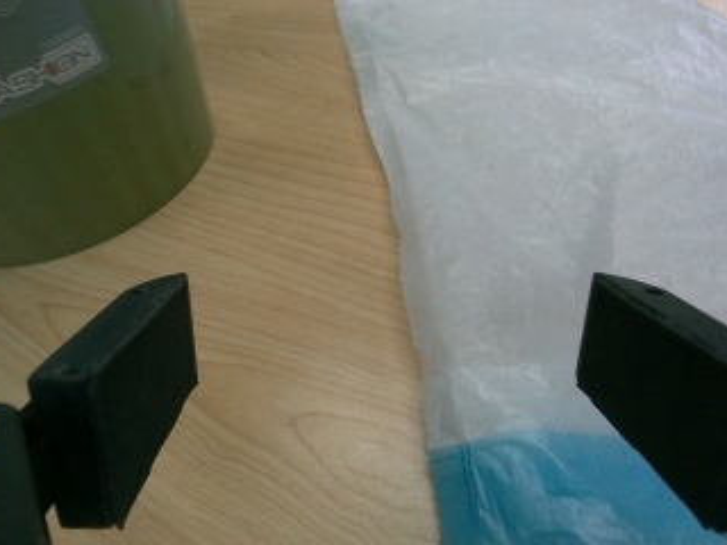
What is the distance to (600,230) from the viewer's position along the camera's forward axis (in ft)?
0.66

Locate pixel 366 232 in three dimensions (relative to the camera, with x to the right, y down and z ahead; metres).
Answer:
(0.001, -0.017, 0.216)

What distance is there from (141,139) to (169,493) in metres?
0.15

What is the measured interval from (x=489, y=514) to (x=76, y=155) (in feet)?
0.67

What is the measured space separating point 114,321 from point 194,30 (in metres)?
0.40

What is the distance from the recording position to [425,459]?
14.8 cm

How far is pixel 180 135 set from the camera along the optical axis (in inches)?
9.51

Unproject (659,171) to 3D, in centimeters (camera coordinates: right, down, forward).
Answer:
(12.9, -4.4, 22.1)

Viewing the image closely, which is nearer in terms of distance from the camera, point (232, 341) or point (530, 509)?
point (530, 509)

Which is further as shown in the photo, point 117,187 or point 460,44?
point 460,44

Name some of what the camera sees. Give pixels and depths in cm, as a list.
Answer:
- bucket (21, 126): 18.2 cm

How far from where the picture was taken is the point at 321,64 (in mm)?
329

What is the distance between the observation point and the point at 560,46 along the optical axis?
0.31 metres

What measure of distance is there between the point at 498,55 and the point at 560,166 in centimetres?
11.7

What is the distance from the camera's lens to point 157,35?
212 millimetres

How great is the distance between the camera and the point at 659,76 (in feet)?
0.89

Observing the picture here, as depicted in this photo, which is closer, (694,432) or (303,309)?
(694,432)

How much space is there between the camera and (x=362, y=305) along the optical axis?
189 millimetres
